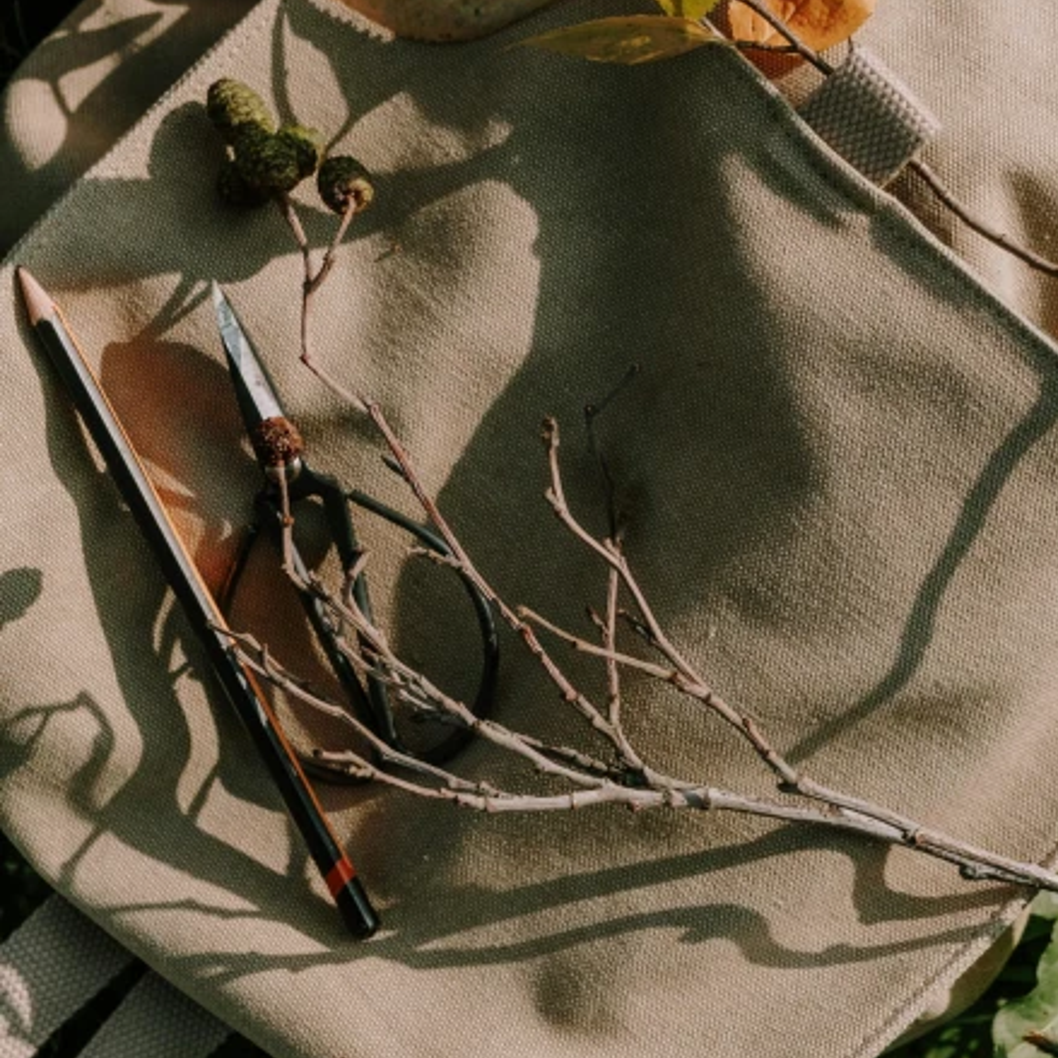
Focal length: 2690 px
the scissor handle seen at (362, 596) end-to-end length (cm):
7.3
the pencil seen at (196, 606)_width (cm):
0.6
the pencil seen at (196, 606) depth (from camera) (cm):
60.8
